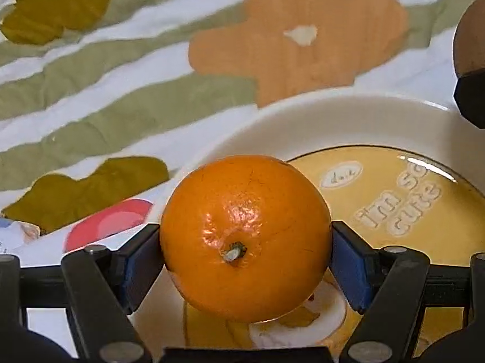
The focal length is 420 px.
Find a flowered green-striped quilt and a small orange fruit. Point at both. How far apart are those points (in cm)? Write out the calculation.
Flowered green-striped quilt: at (40, 89), depth ≈ 58.7 cm
Small orange fruit: at (244, 224), depth ≈ 12.3 cm
Gap across the image ≈ 32.7 cm
Depth gap = 58.7 − 12.3 = 46.4 cm
Straight-line distance = √(gap across the image² + depth gap²) = √(32.7² + 46.4²) = 56.8 cm
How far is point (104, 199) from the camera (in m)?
0.46
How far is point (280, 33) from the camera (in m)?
0.53
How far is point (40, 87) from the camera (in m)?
0.59
